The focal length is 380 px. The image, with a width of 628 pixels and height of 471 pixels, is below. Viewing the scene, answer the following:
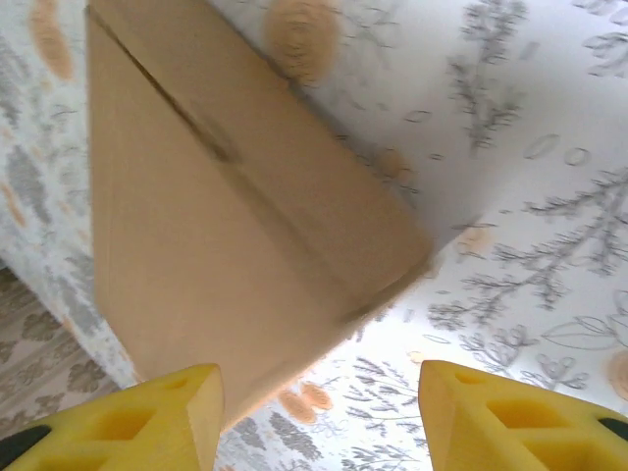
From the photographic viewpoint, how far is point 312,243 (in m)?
0.130

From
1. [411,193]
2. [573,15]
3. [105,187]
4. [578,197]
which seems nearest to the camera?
[573,15]

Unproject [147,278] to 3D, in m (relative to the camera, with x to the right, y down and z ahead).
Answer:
(-0.099, 0.025, 0.224)

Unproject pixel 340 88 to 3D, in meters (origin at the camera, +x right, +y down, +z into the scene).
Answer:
(0.010, -0.062, 0.162)

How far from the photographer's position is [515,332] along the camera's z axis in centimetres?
17.2

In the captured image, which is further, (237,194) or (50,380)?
(50,380)

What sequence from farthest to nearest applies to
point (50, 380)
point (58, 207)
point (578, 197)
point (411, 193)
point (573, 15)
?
point (50, 380), point (58, 207), point (411, 193), point (578, 197), point (573, 15)

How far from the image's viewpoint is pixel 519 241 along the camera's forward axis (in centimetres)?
15.1

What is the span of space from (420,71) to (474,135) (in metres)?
0.031

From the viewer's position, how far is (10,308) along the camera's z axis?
2.540ft

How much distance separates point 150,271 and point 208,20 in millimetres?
134

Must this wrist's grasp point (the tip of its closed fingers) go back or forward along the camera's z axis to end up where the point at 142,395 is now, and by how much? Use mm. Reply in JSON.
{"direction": "back", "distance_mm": 19}

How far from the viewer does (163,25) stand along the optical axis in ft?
0.499

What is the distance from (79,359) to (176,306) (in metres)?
0.729

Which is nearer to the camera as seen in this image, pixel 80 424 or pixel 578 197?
pixel 80 424

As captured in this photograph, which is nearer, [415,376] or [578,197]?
[578,197]

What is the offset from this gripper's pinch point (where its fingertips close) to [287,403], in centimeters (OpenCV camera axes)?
(-2.8, 11.5, 24.9)

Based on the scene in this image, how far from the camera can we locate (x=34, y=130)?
1.179 feet

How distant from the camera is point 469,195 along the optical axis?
153 mm

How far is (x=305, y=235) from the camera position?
0.130 m

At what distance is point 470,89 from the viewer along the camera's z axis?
0.440 feet

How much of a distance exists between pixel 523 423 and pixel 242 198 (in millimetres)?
105

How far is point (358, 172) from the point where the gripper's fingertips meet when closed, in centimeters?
8.8

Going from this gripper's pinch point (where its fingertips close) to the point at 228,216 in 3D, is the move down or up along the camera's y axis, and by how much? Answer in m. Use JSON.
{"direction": "up", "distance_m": 0.043}

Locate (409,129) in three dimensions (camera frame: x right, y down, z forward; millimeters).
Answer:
(37, -43, 154)

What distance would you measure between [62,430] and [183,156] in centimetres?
10.8

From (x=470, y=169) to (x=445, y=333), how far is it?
0.294 ft
